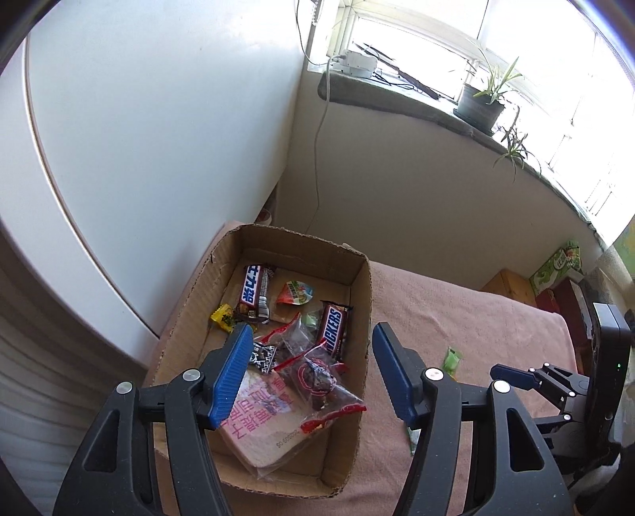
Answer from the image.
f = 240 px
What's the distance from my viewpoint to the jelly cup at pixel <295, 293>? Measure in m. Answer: 0.275 m
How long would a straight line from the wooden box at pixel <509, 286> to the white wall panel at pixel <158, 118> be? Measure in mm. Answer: 1151 mm
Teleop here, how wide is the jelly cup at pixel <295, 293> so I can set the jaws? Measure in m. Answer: 0.038 m
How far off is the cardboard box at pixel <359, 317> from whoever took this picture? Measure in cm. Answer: 25.8 cm
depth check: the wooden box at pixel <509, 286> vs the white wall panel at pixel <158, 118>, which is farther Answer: The wooden box
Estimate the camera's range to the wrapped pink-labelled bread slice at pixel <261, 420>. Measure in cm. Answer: 16.7 cm
